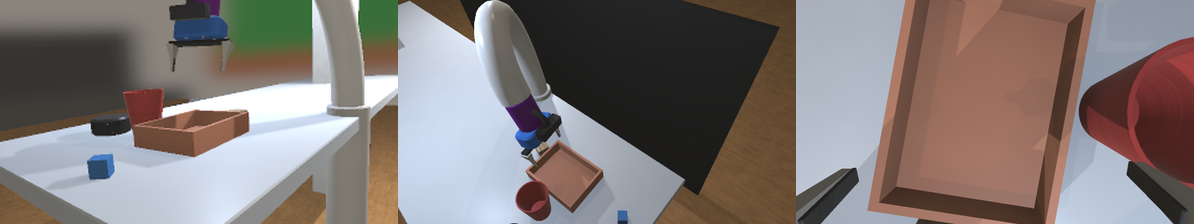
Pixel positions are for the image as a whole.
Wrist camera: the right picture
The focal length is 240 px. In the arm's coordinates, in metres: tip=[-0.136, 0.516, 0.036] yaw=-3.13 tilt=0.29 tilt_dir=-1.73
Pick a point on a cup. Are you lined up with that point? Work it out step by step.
Cup: pixel (1152, 111)
Where the gripper would land: (985, 135)
Error right in the image ≈ 0.136 m
Error up in the image ≈ 0.016 m
Image right, in the arm's axes = (cos(yaw), sin(yaw)) = (cos(-3.13), sin(-3.13)) = (-1.000, -0.012)
Image up, in the arm's axes = (-sin(yaw), cos(yaw)) = (0.012, -1.000)
Move = error right × image right + error up × image up = 0.136 × (-1.000, -0.012) + 0.016 × (0.012, -1.000) = (-0.136, -0.018) m
Goal = tip + move = (-0.136, 0.516) + (-0.136, -0.018) = (-0.272, 0.498) m
Length of the move = √((-0.136)² + (-0.018)²) = 0.137 m
Lined up (within 0.02 m)? 0.137 ≥ 0.02, so no
